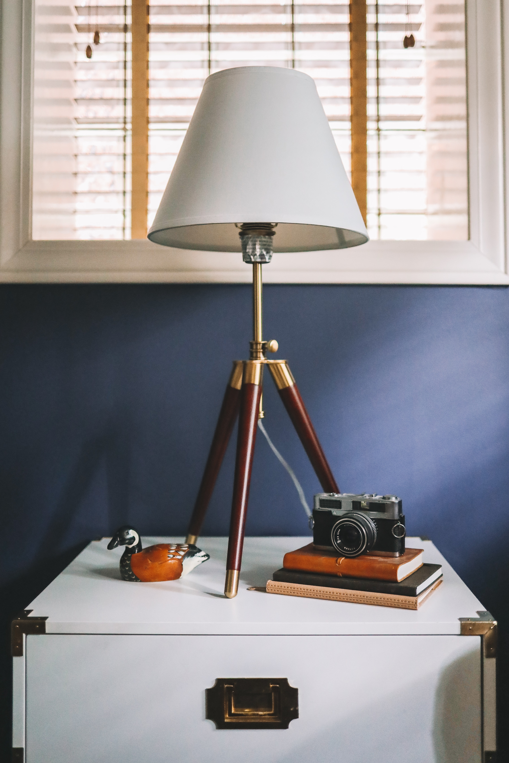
Input: Distance of the vintage film camera at <358, 523> from the lens?
Output: 1041 mm
Input: How far away does the tripod table lamp at <259, 215> sit from the point where this was shot?
Output: 966 mm
Input: Estimate the distance that separates the black book at <364, 584> and the tripod table lamp at <259, 215>.
Output: 465 mm
Input: What's the straight distance from the spot at <452, 111> over to the vintage film camera at <358, 523>?
Output: 780 mm
Input: I'm trying to tell which is farther from the camera, the spot at <396, 21> or the tan stitched notebook at <351, 594>.
Output: The spot at <396, 21>
Input: How far is the ceramic duck figurine at <154, 558> from where the picture was taken?
Output: 1081 mm
Input: Quick one: depth of the black book at <364, 584>?
Output: 1006 mm
Input: Estimate the distance from the camera to the spot at <452, 111>.
Output: 1421 mm
